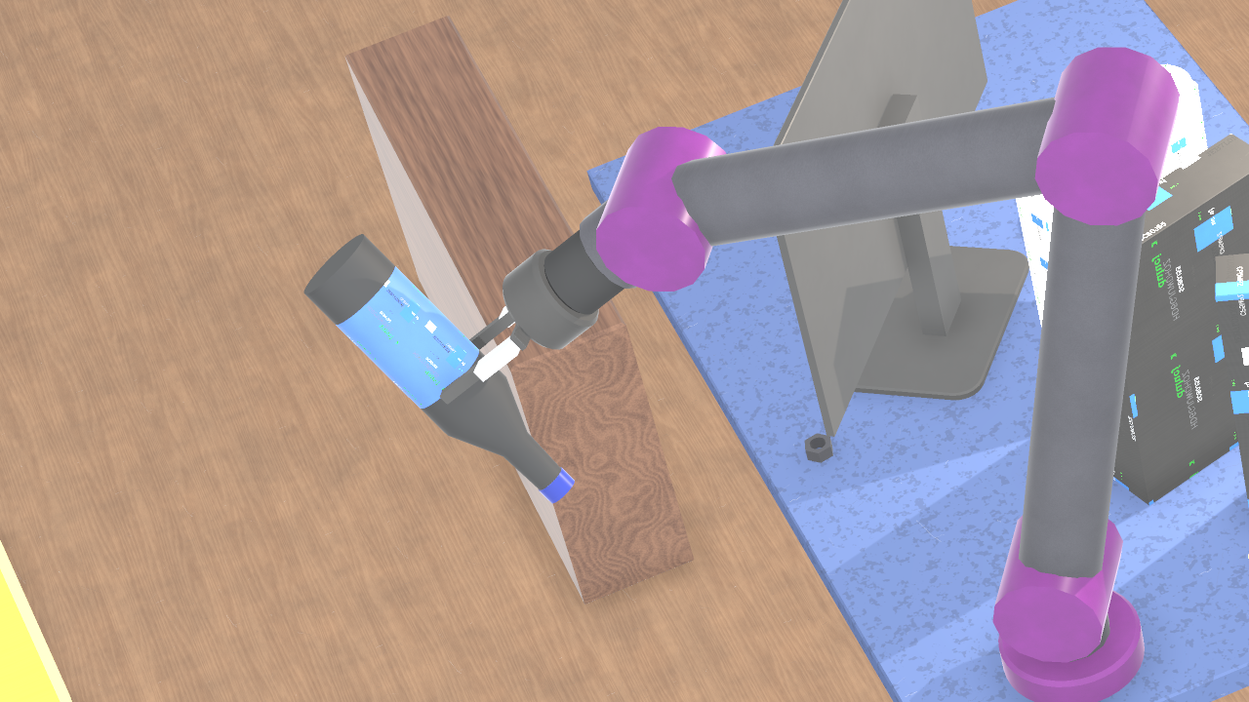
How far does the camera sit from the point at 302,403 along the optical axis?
5.375 meters

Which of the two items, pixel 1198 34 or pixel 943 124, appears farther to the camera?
pixel 1198 34

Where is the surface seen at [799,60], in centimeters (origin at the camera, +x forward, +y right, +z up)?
(569.7, 24.8, 41.2)

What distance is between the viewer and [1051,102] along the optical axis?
3272mm

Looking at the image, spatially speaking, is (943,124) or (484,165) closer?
(943,124)

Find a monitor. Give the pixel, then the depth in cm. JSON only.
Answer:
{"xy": [900, 270], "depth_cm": 399.6}

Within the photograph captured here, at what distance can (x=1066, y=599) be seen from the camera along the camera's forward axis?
3577 mm

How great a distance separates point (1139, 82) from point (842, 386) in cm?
70.3

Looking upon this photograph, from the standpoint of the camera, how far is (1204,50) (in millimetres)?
5518

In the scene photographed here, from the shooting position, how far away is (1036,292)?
3.870 m

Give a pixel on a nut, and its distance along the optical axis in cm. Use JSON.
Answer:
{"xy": [819, 452], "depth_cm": 396.9}

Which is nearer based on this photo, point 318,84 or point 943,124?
point 943,124

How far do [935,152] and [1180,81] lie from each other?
0.557m

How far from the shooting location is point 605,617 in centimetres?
494.7

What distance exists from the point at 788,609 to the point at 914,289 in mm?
942

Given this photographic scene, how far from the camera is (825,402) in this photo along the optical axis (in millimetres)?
3825

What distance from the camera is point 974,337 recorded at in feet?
13.290

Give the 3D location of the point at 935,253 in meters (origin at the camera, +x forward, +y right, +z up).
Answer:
(4.010, 0.310, 0.097)

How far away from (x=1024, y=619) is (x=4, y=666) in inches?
60.03
